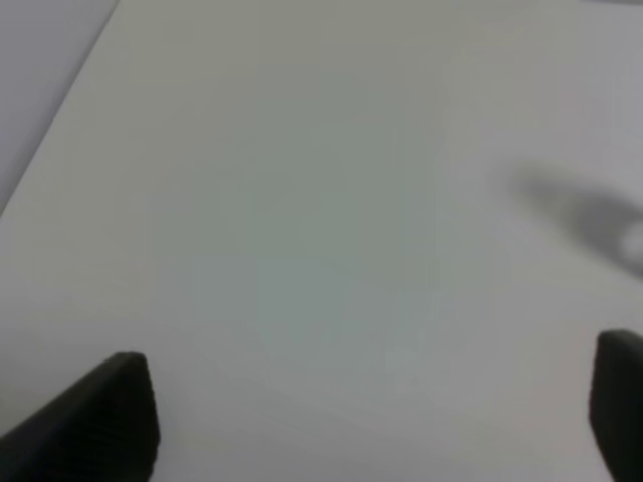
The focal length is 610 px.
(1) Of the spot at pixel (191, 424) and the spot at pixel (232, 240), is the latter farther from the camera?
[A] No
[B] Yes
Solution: B
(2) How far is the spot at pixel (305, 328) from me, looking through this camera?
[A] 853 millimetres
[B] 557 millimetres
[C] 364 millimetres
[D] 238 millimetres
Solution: C
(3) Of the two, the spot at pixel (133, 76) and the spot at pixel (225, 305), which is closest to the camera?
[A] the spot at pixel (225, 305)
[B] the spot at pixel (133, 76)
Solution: A
